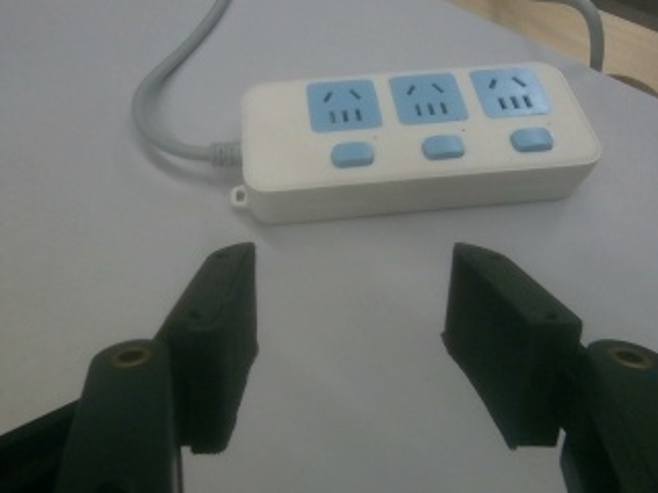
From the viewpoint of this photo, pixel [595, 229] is 0.222m away.
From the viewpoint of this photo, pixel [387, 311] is 0.199m away.
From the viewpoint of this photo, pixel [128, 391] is 0.060m away.
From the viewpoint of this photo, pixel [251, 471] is 0.167m away.
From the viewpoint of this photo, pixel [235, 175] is 0.236m away.
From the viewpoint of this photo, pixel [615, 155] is 0.245m away.
